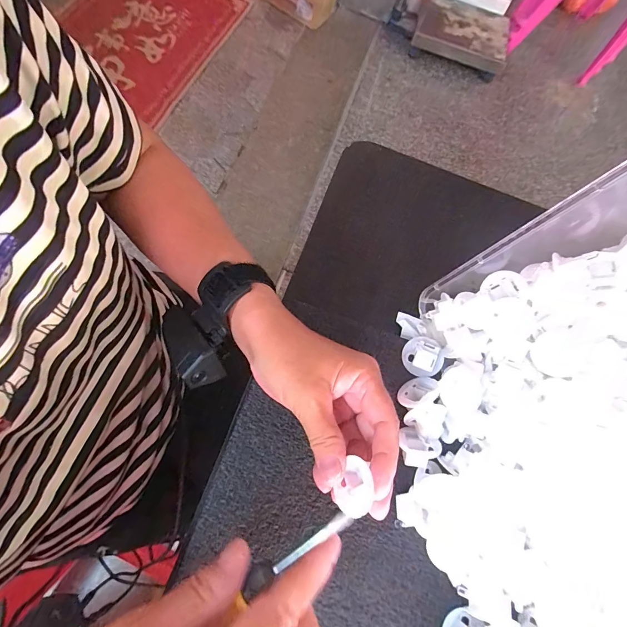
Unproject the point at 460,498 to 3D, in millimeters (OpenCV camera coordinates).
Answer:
(107, 134, 256)

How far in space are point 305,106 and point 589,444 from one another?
4.746ft

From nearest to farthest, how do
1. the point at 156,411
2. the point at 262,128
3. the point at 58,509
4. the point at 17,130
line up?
the point at 17,130, the point at 58,509, the point at 156,411, the point at 262,128

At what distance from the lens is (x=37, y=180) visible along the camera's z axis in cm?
19.8

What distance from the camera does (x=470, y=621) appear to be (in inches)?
9.46

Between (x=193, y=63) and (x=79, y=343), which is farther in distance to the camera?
(x=193, y=63)

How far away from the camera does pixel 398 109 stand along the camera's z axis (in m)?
1.434

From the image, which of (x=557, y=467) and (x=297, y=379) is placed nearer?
(x=297, y=379)

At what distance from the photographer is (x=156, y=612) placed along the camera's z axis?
0.156m

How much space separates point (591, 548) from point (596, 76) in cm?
199.8

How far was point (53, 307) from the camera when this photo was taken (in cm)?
20.9

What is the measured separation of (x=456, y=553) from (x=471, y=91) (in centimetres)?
179.6

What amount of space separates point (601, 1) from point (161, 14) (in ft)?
7.235

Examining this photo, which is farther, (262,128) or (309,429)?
(262,128)

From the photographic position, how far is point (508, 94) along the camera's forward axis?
147.0cm

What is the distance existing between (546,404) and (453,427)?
0.065 meters

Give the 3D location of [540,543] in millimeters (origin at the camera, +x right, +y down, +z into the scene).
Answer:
(161, 163, 249)

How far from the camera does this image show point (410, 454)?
258mm

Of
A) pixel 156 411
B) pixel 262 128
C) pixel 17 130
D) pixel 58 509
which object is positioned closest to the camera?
pixel 17 130

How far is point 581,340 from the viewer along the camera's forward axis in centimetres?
24.9

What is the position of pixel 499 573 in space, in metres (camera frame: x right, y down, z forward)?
(0.130, 0.182, 0.246)

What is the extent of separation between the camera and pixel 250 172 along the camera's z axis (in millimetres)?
1247

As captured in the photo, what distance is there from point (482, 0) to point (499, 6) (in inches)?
3.31
